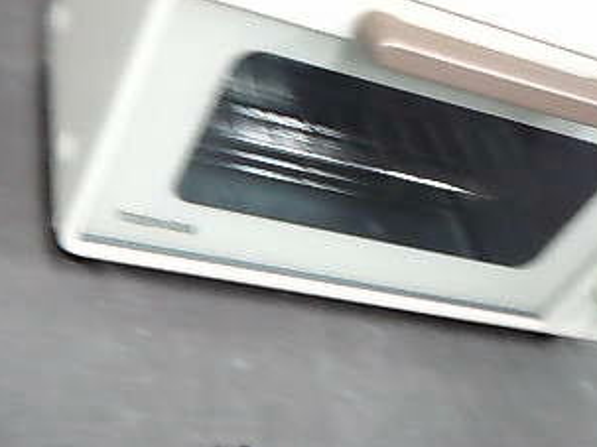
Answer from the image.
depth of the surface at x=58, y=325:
42.5 centimetres
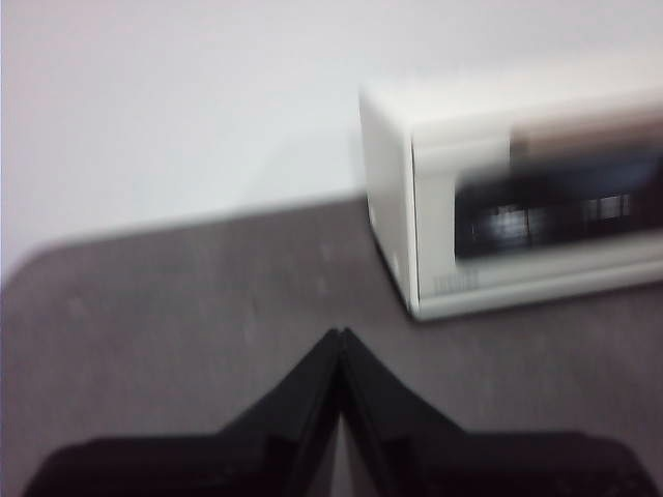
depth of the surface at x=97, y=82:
62.6 centimetres
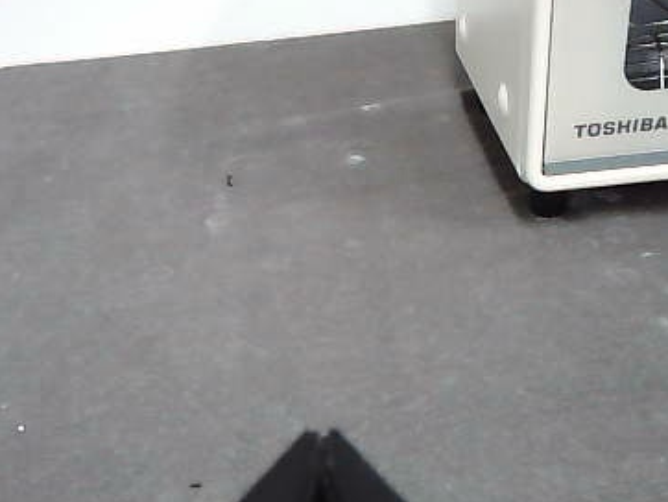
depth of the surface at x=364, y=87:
60.2 centimetres
